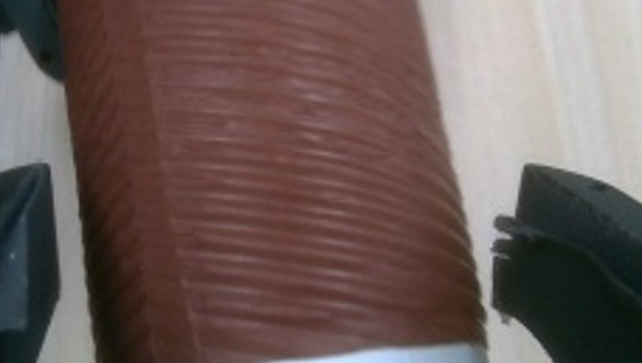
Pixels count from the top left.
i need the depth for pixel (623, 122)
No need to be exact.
9 inches, roughly.

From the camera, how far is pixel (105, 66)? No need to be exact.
Depth: 4 inches.

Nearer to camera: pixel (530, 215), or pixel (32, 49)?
Pixel (530, 215) is closest.

